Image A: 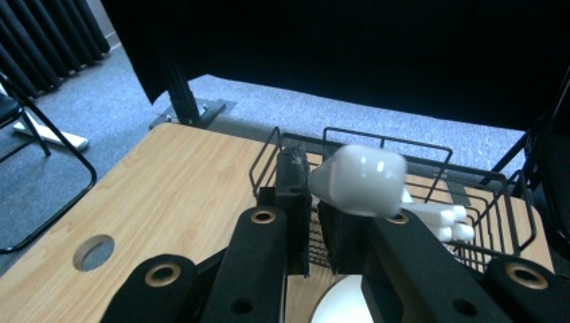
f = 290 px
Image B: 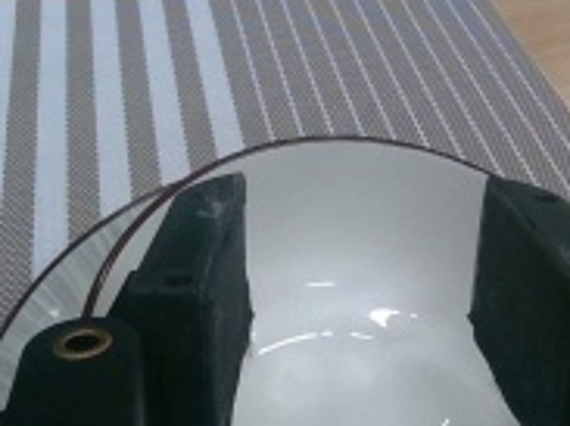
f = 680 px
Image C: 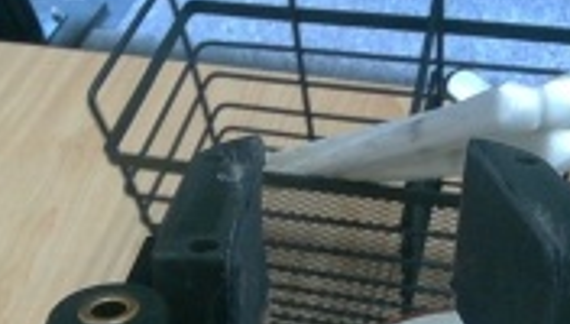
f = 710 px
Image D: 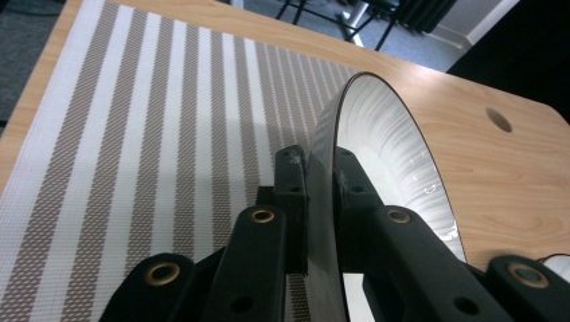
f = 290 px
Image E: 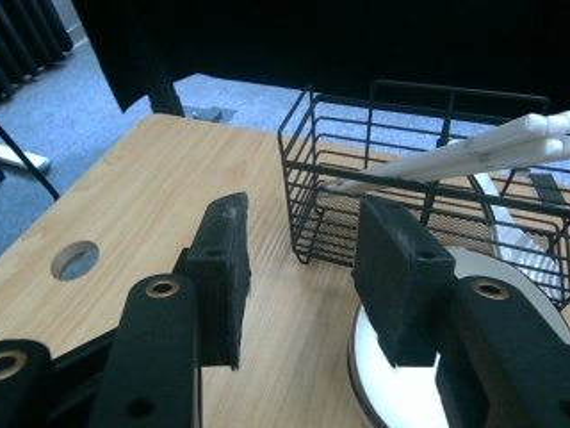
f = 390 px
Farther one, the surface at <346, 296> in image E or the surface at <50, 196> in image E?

The surface at <50, 196> in image E.

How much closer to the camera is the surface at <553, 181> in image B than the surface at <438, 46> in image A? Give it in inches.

27 inches.

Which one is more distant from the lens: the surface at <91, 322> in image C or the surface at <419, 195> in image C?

The surface at <419, 195> in image C.

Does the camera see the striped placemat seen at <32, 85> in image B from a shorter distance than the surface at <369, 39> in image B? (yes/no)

Yes.

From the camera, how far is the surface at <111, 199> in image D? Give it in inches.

6 inches.

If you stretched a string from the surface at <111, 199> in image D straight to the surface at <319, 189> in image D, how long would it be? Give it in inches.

5 inches.

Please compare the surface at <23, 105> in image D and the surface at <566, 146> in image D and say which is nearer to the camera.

The surface at <23, 105> in image D.

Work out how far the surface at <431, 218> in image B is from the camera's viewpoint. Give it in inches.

7 inches.

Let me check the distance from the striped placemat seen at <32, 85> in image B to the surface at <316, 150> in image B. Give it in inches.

7 inches.

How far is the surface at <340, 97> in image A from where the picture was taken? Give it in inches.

50 inches.

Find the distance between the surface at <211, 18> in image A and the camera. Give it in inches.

50 inches.

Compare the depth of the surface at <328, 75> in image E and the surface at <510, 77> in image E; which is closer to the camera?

The surface at <510, 77> in image E.

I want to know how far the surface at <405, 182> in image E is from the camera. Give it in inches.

9 inches.

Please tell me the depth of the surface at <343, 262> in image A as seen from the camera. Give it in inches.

3 inches.

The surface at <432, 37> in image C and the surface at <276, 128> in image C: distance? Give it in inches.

7 inches.

